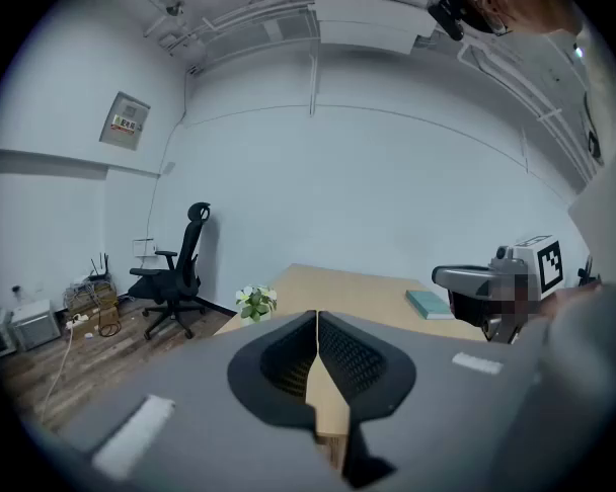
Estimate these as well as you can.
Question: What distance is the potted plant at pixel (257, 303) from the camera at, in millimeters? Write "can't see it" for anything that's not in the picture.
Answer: About 386 mm

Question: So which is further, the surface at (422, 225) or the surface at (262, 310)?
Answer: The surface at (422, 225)

